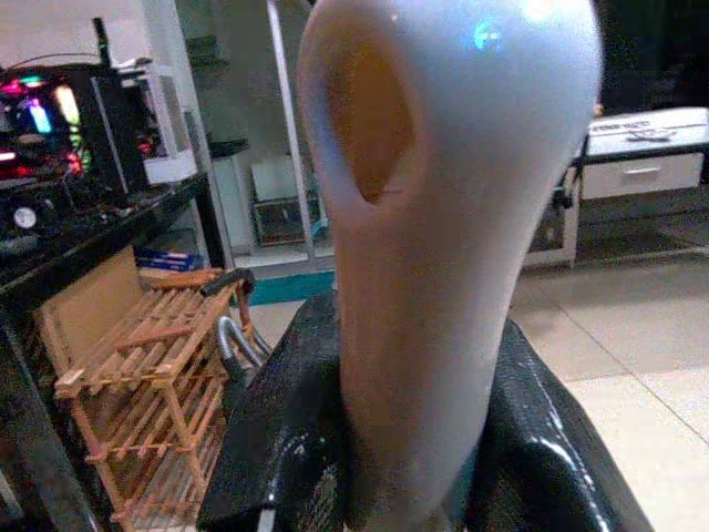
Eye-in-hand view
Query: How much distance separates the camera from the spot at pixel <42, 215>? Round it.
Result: around 109 cm
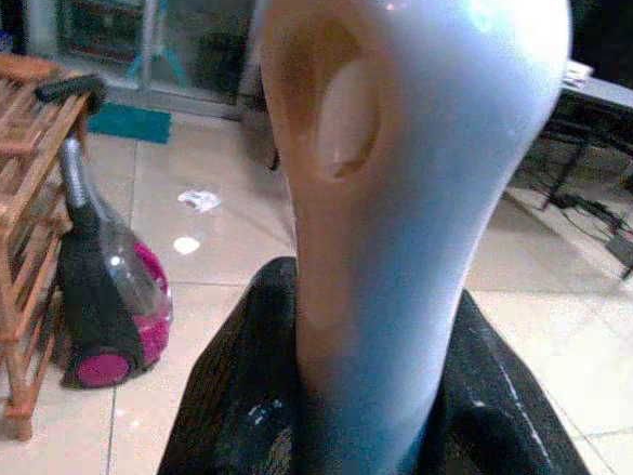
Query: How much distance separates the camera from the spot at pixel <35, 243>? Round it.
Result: around 75 cm
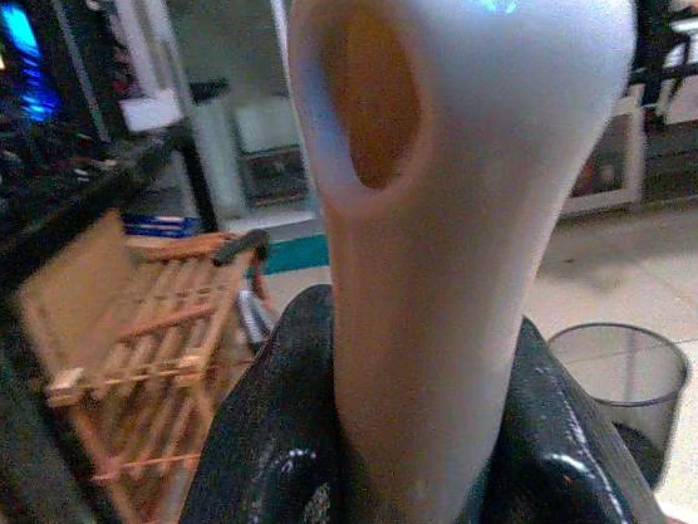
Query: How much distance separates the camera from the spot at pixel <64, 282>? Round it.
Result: around 92 cm
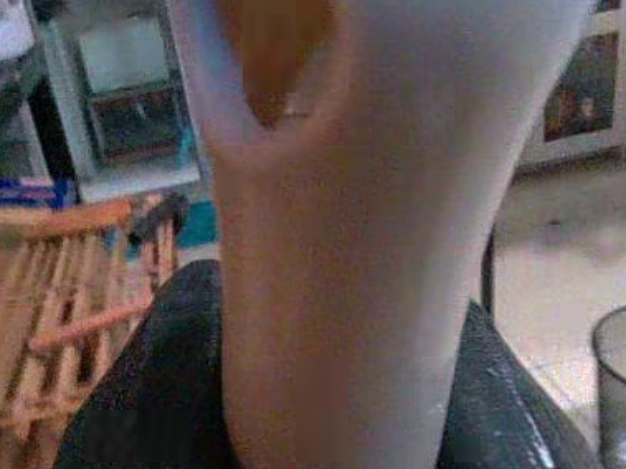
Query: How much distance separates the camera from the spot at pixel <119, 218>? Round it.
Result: around 110 cm
